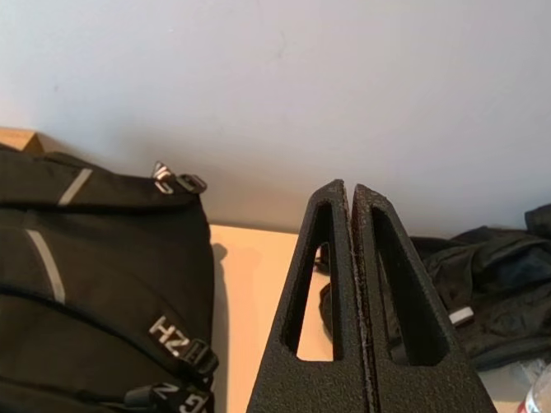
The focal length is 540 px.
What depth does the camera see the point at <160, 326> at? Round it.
Roughly 22 inches.
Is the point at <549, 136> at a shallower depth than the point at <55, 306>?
no
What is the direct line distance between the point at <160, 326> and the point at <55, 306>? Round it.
Roughly 4 inches.
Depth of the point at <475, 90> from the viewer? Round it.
About 25 inches from the camera.
